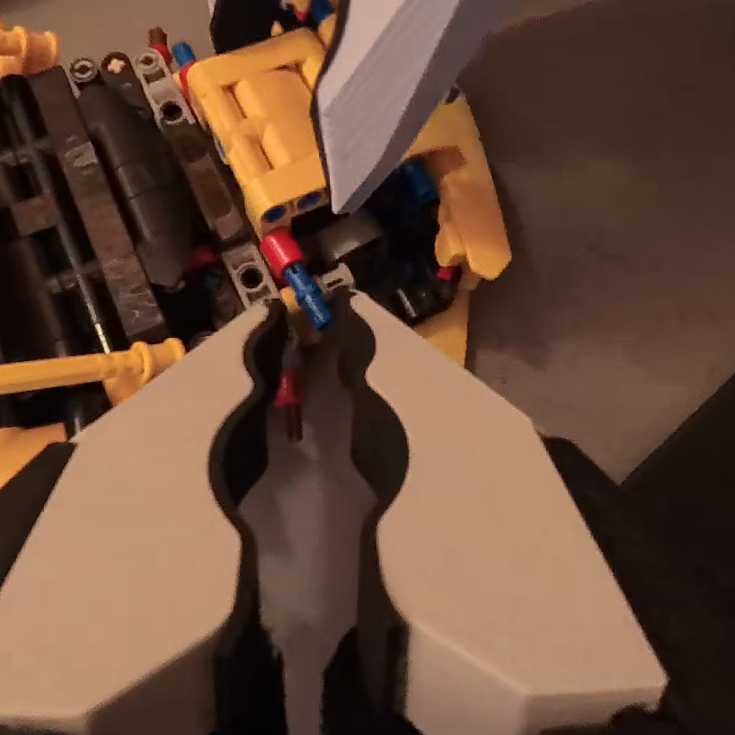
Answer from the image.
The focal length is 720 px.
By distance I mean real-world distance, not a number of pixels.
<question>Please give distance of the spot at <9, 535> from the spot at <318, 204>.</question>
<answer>Somewhere around 9.5 cm.</answer>
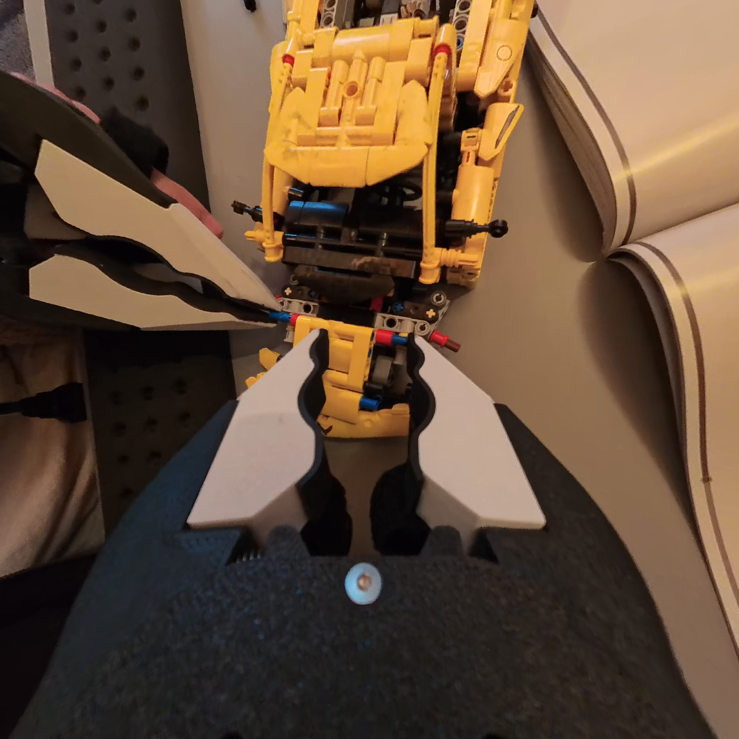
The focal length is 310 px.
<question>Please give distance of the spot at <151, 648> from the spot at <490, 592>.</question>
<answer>Somewhere around 5.0 cm.</answer>
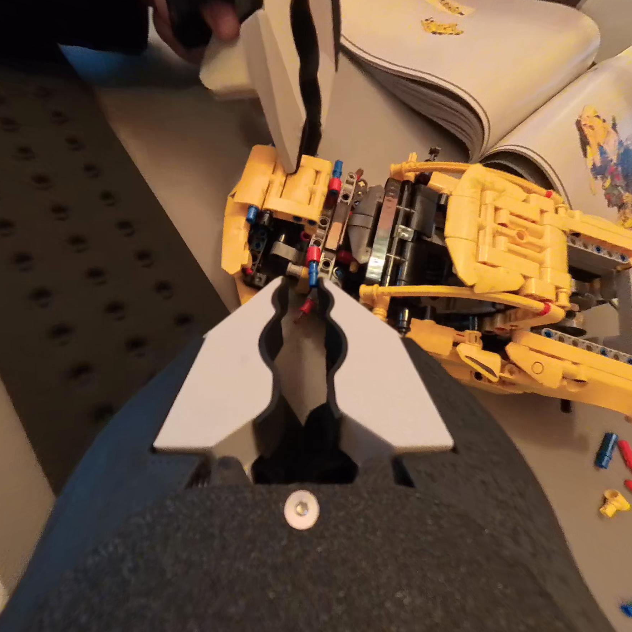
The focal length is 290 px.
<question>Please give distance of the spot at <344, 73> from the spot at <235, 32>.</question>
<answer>Somewhere around 14.0 cm.</answer>
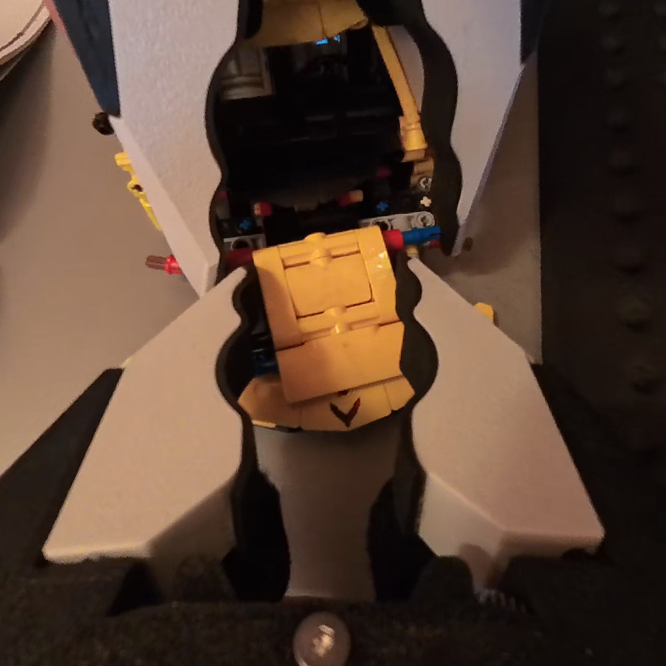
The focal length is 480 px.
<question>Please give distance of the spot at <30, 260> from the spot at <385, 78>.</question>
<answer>Somewhere around 15.2 cm.</answer>
